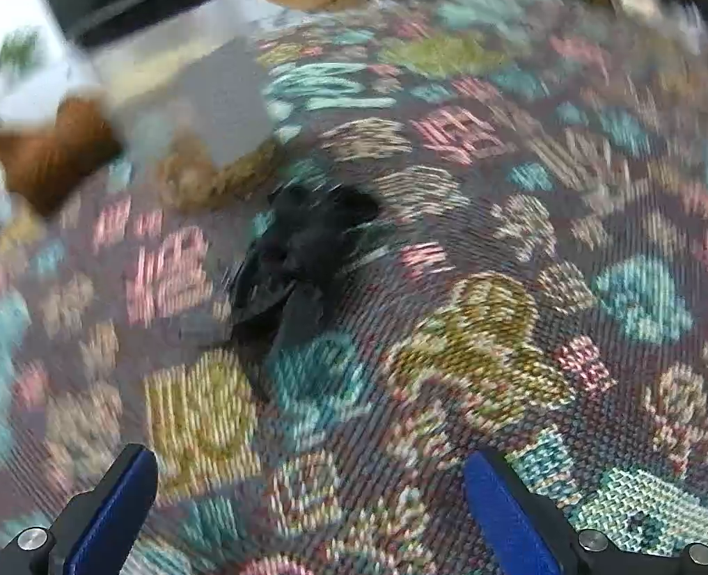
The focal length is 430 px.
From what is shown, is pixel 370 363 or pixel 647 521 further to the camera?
pixel 370 363

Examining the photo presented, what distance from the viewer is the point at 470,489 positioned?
10.2 cm

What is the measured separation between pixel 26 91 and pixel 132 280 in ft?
9.923

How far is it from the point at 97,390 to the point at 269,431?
8.6cm

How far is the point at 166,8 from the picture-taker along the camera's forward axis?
5.67 inches

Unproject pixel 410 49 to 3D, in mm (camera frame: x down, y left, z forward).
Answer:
(-204, -52, 325)

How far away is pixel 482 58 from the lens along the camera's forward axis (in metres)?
0.292

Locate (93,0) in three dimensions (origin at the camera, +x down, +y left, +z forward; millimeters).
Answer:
(-1843, 1503, 1846)

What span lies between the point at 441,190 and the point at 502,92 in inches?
4.53

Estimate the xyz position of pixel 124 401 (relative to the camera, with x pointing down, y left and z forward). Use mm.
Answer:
(45, 93, 152)

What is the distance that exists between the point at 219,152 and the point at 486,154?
135mm

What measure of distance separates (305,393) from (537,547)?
0.093 metres

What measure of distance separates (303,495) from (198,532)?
0.123ft

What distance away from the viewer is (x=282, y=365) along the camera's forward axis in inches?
5.93

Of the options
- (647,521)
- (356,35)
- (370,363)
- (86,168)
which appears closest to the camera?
(647,521)

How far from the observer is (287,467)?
125 millimetres

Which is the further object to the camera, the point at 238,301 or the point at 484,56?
the point at 484,56

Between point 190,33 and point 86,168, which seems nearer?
point 190,33

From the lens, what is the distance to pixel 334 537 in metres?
0.108

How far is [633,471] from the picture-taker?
0.332 feet

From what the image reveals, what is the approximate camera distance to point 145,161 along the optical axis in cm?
20.6

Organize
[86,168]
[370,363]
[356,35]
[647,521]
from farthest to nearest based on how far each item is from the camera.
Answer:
[356,35] > [86,168] > [370,363] > [647,521]

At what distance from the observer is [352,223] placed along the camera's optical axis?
0.175 metres
